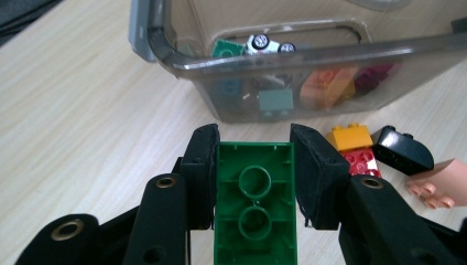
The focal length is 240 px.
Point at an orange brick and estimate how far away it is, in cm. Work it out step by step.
Pixel: (347, 136)
Edge pixels: (347, 126), (351, 149)
Size in pixels = √((351 − 347)² + (149 − 126)²) = 23 px
Physical size ≈ 2.1 cm
Distance from the camera = focal length × physical size / size in pixels = 240 × 2.1 / 23 = 21.9 cm
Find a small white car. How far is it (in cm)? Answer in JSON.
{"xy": [267, 43], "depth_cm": 23.2}
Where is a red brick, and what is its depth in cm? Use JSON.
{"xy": [360, 162], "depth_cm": 21.7}
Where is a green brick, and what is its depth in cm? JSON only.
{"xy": [254, 199], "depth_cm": 8.4}
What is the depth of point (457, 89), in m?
0.26
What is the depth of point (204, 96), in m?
0.20
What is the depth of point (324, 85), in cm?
17.7
